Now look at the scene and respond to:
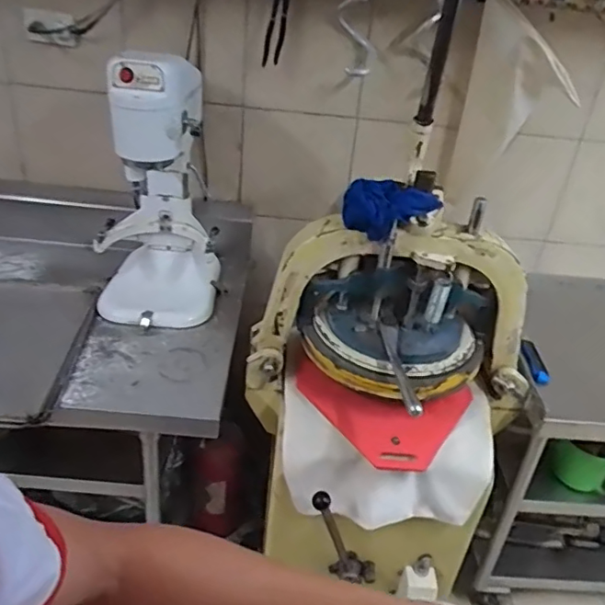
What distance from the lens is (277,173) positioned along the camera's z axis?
1.600 meters

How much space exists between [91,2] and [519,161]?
1.151 metres

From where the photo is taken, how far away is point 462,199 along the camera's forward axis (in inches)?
60.39

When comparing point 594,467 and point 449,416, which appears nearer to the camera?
point 449,416

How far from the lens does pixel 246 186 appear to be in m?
1.618

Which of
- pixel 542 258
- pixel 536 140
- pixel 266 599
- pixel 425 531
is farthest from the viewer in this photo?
pixel 542 258

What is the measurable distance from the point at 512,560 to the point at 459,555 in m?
0.338

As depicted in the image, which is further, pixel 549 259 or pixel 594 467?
pixel 549 259

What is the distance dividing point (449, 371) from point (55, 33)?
1308mm

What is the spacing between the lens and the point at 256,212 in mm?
1675

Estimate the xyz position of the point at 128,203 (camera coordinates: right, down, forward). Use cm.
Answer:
(-51.4, -29.2, 166.6)

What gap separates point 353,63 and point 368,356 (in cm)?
74.8

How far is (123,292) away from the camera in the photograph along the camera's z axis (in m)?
1.426

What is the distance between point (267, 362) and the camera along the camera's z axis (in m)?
1.235

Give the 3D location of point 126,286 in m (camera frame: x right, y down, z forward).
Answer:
(-0.451, -0.041, 1.445)

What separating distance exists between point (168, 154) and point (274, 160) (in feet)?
1.327

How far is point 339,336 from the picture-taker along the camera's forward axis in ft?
3.938

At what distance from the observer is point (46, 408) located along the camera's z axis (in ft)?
3.577

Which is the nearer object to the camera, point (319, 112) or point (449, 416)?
point (449, 416)

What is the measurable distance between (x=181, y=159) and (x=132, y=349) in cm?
46.6

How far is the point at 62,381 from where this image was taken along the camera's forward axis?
117.2cm

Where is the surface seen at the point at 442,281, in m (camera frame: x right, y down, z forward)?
(0.286, -0.042, 1.150)

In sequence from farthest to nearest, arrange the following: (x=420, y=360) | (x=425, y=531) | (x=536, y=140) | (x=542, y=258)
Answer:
(x=542, y=258), (x=536, y=140), (x=425, y=531), (x=420, y=360)
